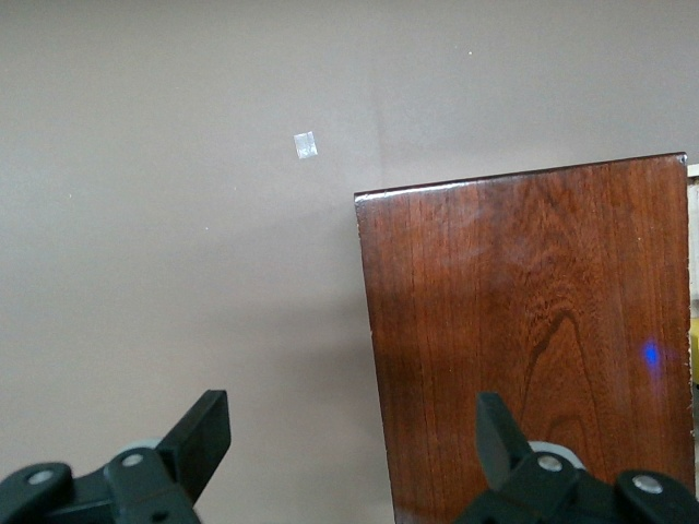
### Checking: how far is the surface at (462,367) from my camera right now?
approximately 344 mm

### Depth reading at the surface at (117,153)?
approximately 534 mm

### How far does the surface at (577,448) sit from the surface at (462,367)?
approximately 121 mm

### I'd like to know which is nearer the camera: the surface at (485,472) or the surface at (120,295).
the surface at (485,472)

### Along the viewing direction, how far away is the surface at (577,448)?
approximately 351 mm

